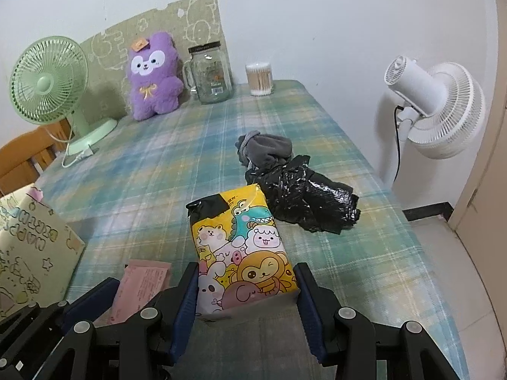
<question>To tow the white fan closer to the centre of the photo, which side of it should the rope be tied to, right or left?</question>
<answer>Left.</answer>
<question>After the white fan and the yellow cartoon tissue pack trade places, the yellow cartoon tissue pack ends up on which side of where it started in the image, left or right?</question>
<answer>Right.</answer>
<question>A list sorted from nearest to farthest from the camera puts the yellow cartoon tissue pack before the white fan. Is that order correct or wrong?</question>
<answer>Correct.</answer>
